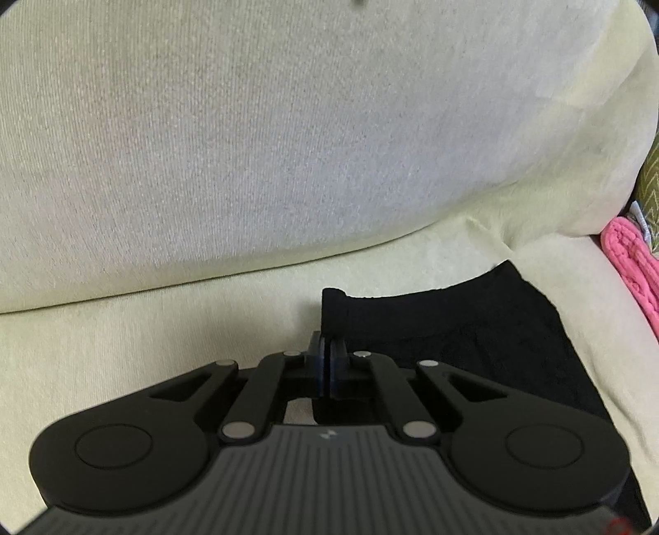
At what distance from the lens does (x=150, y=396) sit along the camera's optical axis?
0.069 m

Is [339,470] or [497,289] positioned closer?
[339,470]

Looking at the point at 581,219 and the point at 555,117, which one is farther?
the point at 581,219

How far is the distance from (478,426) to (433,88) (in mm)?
160

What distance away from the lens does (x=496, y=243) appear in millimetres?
329

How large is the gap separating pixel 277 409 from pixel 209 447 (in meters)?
0.026

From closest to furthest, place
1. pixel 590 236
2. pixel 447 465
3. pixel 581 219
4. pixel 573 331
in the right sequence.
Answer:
pixel 447 465
pixel 573 331
pixel 581 219
pixel 590 236

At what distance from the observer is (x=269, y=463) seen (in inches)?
1.98

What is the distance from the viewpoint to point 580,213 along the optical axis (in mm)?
353

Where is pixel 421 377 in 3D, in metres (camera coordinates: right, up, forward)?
(0.028, -0.033, 0.089)

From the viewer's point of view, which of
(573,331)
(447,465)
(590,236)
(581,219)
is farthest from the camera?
(590,236)

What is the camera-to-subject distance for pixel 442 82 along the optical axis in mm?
138

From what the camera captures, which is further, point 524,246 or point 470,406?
point 524,246

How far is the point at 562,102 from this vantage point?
0.180 metres

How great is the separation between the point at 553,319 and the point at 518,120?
206 mm

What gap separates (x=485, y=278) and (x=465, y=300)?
0.048 meters

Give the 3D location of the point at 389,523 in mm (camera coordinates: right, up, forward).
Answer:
(9, -40, 36)

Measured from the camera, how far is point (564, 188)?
310mm

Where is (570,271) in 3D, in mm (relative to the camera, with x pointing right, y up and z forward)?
(353, -2, 354)

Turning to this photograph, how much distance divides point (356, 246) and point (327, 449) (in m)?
0.194

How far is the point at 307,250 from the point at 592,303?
1.354ft

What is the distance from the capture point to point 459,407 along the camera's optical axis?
0.215 ft

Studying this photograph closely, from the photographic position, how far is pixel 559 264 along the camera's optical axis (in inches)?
14.03
